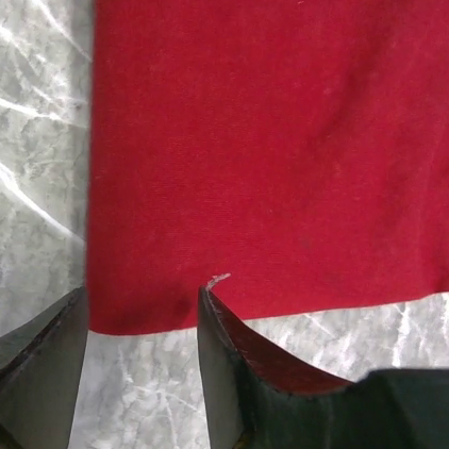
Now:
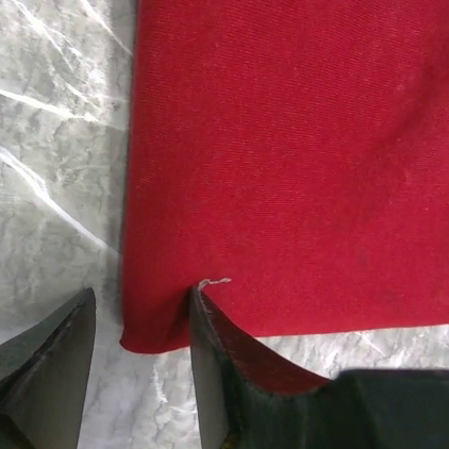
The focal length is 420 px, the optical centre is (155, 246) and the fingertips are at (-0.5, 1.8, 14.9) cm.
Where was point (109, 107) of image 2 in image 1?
[71, 108]
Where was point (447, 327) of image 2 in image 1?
[388, 309]
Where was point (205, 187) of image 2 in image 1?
[157, 178]
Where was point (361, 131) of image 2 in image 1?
[294, 128]
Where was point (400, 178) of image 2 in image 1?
[332, 170]
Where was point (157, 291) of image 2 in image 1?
[121, 276]
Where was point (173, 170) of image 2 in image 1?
[131, 164]
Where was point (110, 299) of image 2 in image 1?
[76, 283]
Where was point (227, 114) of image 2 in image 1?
[173, 112]
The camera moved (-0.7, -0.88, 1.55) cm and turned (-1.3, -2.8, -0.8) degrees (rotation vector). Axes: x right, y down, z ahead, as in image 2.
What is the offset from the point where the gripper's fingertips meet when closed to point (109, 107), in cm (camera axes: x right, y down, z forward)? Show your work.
Match in image 1: (71, 108)
Lens distortion: small
Corrected for the turn = (71, 108) rotated by (1.3, 2.8, 0.8) degrees = (94, 98)
Parallax in x = 94 - 109 = -15 px
Pixels from centre = 94 - 155 = -61 px
Depth = (focal length · move right - pixels from centre · move ahead) / parallax = (420 · (-0.7) - (-61) · 1.55) / (-15) = (-294 - (-94.55)) / (-15) = -199.45 / (-15) = 13.3 cm
Right of the camera = (x - centre x) · depth / focal length = (109 - 155) · 13.3 / 420 = -1.5 cm
Down from the camera = (y - centre y) · depth / focal length = (107 - 246) · 13.3 / 420 = -4.4 cm
From the fingertips = (right, down, depth) - fingertips = (-1.5, -4.4, 13.3) - (-0.5, 1.8, 14.9) = (-1.0, -6.2, -1.6) cm
Between the fingers? no
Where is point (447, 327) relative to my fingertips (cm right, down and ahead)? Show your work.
Match in image 1: (388, 309)
Lens distortion: small
Corrected for the turn = (388, 309) rotated by (1.3, 2.8, 0.8) degrees = (414, 304)
Parallax in x = 414 - 447 = -33 px
Pixels from centre = 414 - 155 = 259 px
Depth = (focal length · move right - pixels from centre · move ahead) / parallax = (420 · (-0.7) - 259 · 1.55) / (-33) = (-294 - 401.45) / (-33) = -695.45 / (-33) = 21.1 cm
Right of the camera ≈ 14.9 cm
Down from the camera ≈ 4.1 cm
From the fingertips = (right, down, depth) - fingertips = (14.9, 4.1, 21.1) - (-0.5, 1.8, 14.9) = (15.4, 2.3, 6.2) cm
Between the fingers? no
